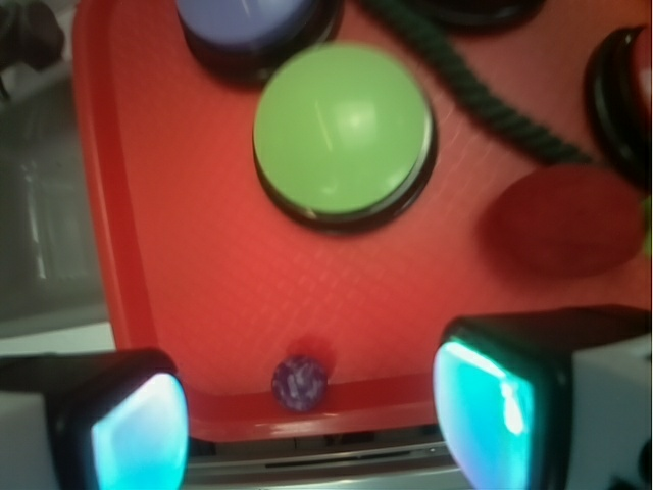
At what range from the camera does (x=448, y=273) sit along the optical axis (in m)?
0.16

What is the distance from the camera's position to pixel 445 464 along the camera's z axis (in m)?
0.14

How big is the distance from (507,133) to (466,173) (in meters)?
0.02

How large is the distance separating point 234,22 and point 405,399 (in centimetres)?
18.6

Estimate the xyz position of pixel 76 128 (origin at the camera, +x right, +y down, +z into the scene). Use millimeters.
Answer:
(-149, -78, 204)

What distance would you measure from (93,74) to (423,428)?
0.26 metres

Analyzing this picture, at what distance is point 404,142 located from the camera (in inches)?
5.01

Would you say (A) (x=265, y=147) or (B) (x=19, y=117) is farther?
(B) (x=19, y=117)

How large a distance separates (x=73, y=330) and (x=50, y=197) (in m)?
0.09

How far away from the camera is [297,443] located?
165 mm

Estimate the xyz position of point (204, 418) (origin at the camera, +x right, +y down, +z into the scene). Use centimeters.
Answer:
(-5.5, 8.7, 17.1)

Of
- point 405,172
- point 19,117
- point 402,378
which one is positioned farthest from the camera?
point 19,117

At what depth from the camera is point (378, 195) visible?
13.1cm

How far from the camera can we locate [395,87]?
12.7 centimetres

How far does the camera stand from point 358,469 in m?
0.15

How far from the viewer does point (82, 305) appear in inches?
8.12

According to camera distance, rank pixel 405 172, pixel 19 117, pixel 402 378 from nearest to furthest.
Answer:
pixel 405 172
pixel 402 378
pixel 19 117

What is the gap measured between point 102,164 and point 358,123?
14.3 centimetres

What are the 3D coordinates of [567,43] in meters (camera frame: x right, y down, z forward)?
(0.121, -0.097, 0.143)

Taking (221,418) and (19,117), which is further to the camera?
(19,117)

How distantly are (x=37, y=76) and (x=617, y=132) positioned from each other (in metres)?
0.34

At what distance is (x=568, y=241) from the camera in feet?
0.37

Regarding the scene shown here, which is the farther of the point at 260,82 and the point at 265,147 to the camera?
the point at 260,82
